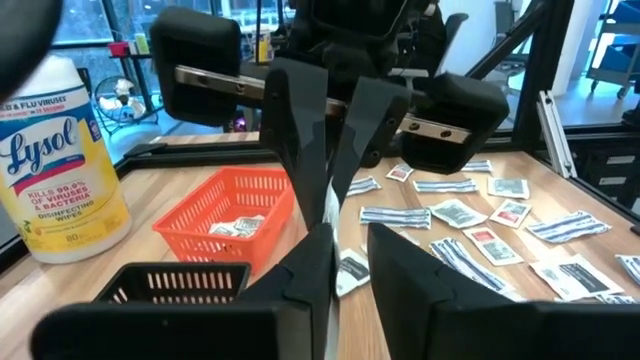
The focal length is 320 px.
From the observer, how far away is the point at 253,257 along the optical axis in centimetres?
31.8

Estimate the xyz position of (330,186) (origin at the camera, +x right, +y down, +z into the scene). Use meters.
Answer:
(0.004, 0.002, 0.141)

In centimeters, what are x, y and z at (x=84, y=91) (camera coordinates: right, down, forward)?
(-25.9, -10.0, 34.9)

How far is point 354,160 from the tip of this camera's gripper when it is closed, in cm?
5.3

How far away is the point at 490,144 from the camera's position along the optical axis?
58.7cm

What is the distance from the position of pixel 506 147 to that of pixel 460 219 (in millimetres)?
268

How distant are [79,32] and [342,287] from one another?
4.827 meters

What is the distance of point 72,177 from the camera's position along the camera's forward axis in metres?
0.339

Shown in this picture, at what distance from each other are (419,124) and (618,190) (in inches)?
25.60

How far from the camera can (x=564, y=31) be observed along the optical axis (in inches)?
19.27

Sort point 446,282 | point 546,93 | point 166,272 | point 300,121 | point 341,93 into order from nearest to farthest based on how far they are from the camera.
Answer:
1. point 446,282
2. point 300,121
3. point 341,93
4. point 166,272
5. point 546,93

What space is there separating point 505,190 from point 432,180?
0.102 metres

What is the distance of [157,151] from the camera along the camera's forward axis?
64.0cm

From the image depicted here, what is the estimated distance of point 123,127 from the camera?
11.263 feet

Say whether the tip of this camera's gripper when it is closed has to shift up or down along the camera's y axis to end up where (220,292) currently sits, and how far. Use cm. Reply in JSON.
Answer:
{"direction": "down", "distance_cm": 7.5}

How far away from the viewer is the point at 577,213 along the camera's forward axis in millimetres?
398

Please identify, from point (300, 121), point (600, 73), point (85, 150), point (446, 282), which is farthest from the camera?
point (600, 73)

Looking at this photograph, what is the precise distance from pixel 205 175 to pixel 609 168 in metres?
0.730

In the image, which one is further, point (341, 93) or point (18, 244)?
point (18, 244)

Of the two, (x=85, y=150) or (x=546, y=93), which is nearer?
(x=85, y=150)

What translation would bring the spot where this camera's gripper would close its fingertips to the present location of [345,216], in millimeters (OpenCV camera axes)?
(21, 25, 319)

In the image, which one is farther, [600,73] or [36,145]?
[600,73]

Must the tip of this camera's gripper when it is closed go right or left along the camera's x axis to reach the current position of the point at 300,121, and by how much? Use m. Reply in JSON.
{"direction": "left", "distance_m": 0.020}

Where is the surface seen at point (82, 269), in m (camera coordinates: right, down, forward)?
(-0.268, 0.097, 0.358)

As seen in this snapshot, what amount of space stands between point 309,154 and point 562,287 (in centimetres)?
29.5

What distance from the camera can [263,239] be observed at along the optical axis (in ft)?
1.089

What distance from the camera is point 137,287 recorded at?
27.3 centimetres
